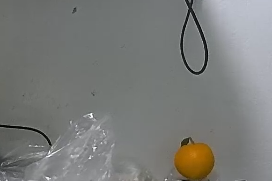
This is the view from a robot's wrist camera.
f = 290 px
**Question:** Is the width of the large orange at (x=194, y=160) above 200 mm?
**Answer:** No.

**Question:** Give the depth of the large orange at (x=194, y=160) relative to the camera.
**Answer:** 64.4 cm.

